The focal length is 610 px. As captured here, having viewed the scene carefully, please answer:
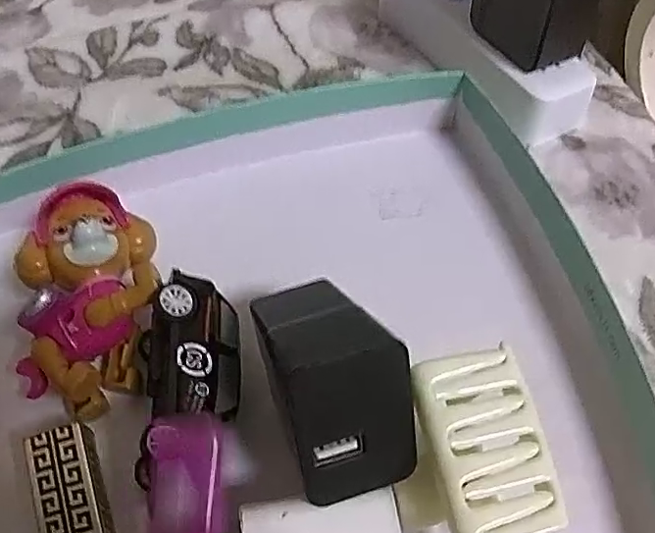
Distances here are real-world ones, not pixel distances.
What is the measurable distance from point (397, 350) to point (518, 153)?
0.12m

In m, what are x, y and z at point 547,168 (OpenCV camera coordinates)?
(0.100, -0.047, 0.258)

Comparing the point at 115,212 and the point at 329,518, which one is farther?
the point at 115,212

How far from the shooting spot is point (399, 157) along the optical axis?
0.25 meters

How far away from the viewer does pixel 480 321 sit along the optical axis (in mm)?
210

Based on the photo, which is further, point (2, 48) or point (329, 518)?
point (2, 48)

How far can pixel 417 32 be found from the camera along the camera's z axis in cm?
29.3

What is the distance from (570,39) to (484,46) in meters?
0.04

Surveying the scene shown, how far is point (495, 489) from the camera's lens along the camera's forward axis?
133 mm

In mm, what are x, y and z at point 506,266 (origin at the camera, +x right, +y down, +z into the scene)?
(69, -3, 224)

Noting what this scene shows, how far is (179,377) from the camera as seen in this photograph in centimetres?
16.0

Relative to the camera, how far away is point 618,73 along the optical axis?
0.31 metres

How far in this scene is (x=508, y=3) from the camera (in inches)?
9.27

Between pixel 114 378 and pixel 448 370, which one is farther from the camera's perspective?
pixel 114 378

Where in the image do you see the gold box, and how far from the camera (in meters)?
(74, 507), 0.151 meters

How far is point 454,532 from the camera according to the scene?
0.13 m

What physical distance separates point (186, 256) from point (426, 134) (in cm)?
11.8

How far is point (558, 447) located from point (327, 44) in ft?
0.70
